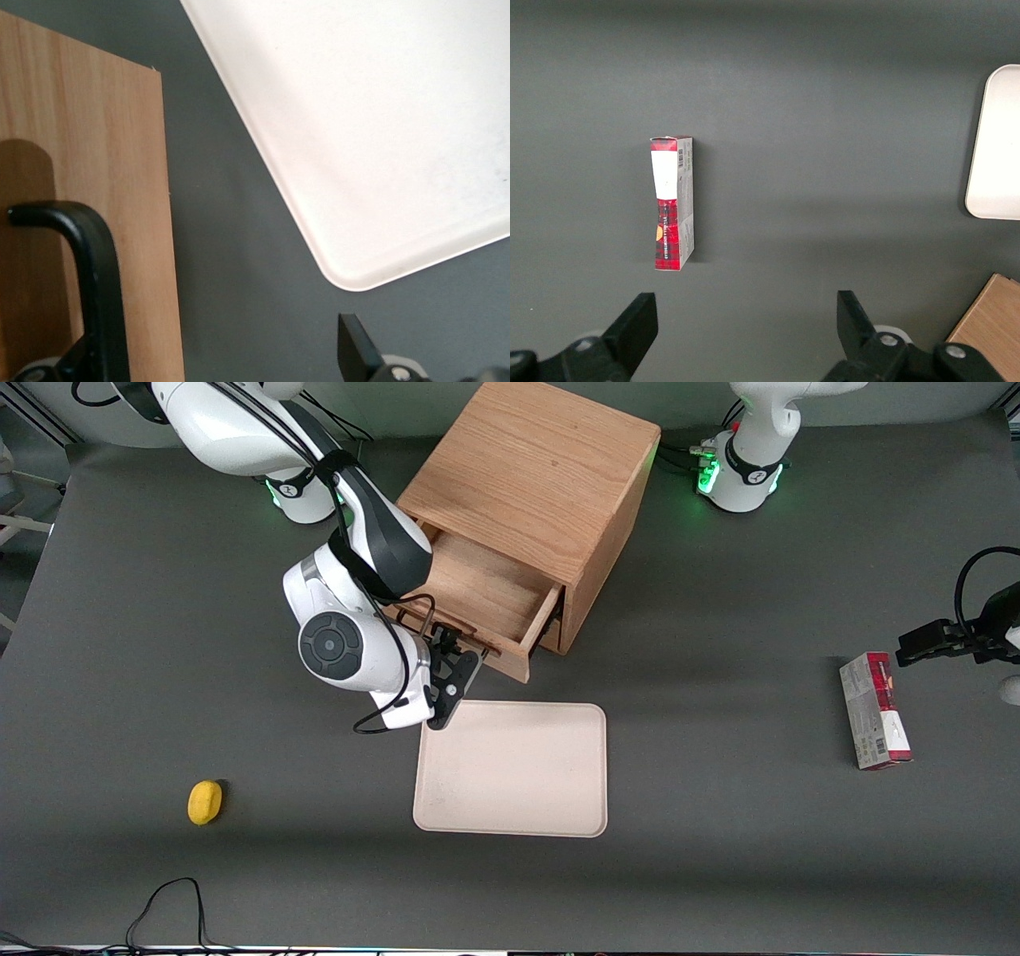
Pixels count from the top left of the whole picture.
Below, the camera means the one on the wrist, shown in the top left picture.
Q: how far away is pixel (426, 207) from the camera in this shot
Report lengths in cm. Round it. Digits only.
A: 34
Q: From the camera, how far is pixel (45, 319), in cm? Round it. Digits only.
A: 13
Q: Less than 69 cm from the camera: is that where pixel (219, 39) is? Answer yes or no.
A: Yes.
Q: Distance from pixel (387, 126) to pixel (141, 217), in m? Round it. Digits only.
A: 0.24
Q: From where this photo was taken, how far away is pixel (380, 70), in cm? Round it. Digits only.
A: 33
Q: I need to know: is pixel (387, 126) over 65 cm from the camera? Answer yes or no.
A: No.
